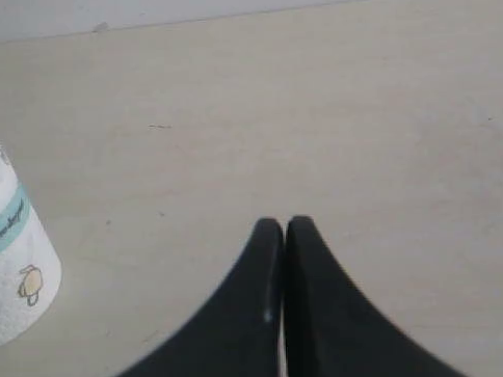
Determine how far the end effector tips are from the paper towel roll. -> 24.1 cm.
